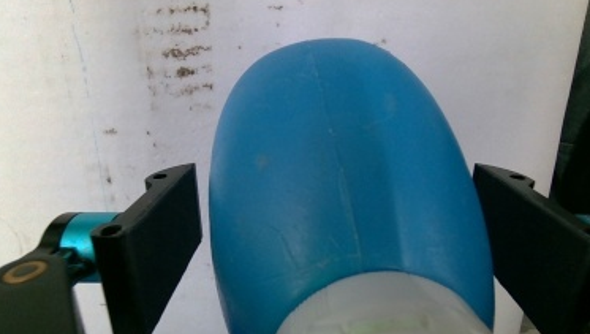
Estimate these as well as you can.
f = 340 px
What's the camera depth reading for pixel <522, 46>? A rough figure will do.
around 201 mm
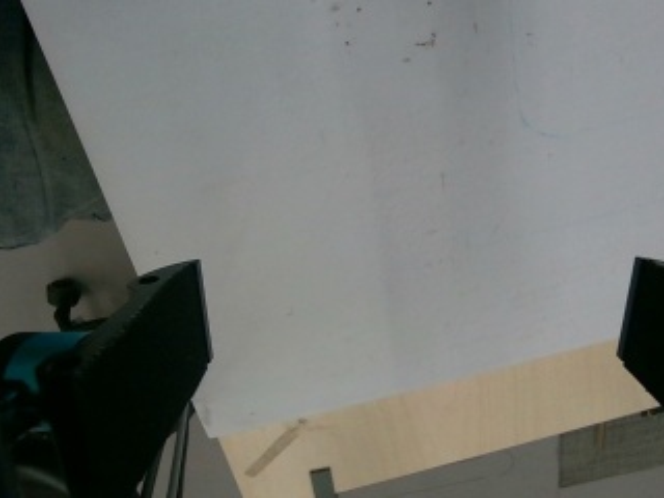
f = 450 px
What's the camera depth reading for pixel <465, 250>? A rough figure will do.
around 347 mm
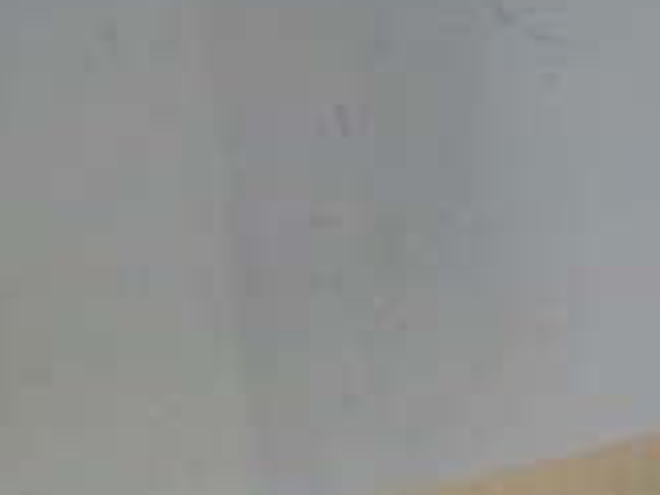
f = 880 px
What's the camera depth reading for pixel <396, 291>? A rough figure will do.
around 371 mm
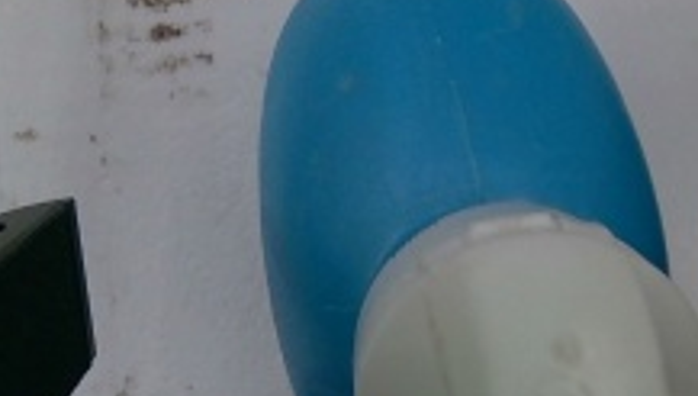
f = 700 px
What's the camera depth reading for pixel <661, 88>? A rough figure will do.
around 242 mm
